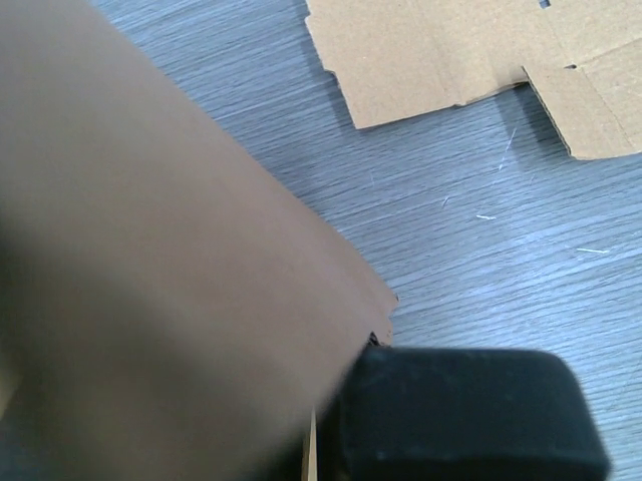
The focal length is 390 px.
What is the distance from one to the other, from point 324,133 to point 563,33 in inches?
4.57

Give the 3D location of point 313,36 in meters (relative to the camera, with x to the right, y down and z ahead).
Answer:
(-0.004, -0.089, 0.170)

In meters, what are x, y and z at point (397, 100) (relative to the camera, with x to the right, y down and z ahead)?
(0.033, -0.061, 0.171)

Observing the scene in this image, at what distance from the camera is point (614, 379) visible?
0.540ft

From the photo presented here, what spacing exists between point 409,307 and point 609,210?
3.77 inches

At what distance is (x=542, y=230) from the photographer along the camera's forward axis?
0.173 m

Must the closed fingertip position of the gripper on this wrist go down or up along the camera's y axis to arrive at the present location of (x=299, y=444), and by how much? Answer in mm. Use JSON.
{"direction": "down", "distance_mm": 17}

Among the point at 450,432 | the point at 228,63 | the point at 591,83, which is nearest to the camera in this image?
the point at 450,432

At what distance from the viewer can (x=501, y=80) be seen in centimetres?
17.6

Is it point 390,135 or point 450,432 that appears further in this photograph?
point 390,135

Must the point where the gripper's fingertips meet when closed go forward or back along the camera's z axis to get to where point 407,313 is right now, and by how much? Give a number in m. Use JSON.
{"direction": "forward", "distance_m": 0.030}

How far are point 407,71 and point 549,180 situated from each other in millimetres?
80

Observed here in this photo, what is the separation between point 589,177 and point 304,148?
129mm

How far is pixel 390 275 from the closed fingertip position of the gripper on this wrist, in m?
0.047

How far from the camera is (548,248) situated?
0.172 meters

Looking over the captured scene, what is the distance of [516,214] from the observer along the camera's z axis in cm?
17.5

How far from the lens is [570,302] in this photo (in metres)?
0.169

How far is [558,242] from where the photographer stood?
0.562 feet

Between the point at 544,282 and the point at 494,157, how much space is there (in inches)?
2.34

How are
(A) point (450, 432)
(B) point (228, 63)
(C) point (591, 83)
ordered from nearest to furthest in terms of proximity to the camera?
(A) point (450, 432), (C) point (591, 83), (B) point (228, 63)

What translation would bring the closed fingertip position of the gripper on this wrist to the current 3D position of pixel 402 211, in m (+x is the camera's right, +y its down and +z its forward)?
(0.040, -0.031, 0.033)

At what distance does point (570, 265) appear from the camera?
0.558 ft

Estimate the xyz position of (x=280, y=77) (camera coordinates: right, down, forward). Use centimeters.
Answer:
(-2.1, -8.1, 19.6)

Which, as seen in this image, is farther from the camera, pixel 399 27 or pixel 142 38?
pixel 142 38

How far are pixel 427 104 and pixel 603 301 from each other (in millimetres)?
114

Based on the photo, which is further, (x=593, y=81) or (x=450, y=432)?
(x=593, y=81)

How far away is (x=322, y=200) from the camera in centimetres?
18.9
